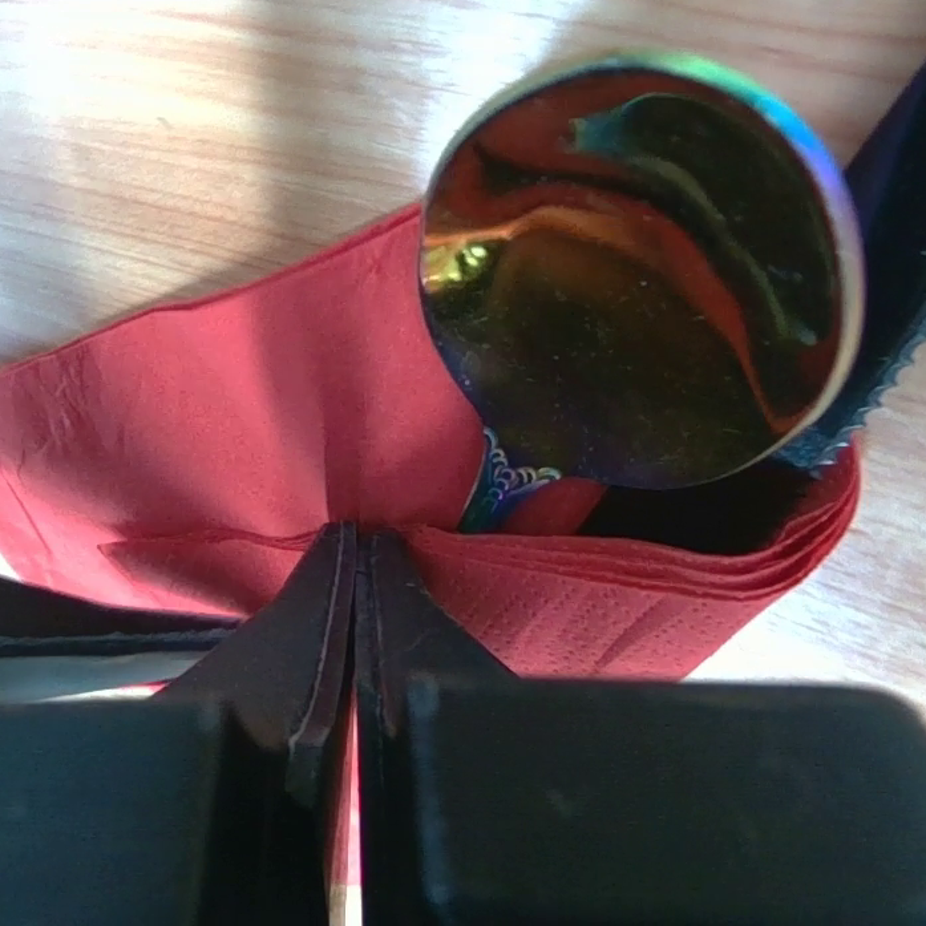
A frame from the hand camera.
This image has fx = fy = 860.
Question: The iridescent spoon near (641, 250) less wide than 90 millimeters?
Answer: yep

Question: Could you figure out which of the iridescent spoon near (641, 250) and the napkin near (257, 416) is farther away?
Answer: napkin

